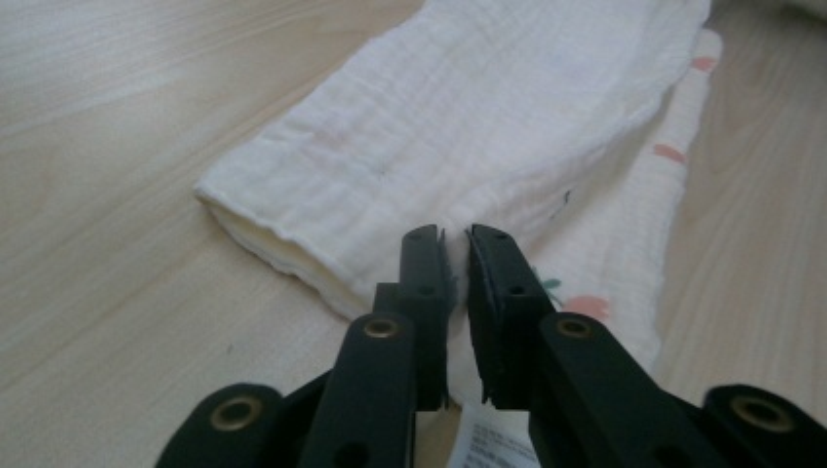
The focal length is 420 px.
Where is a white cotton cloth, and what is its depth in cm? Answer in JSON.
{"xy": [478, 119], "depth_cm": 17.5}
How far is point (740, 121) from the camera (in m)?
0.222
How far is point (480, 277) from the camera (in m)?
0.086
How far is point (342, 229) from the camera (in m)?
0.118
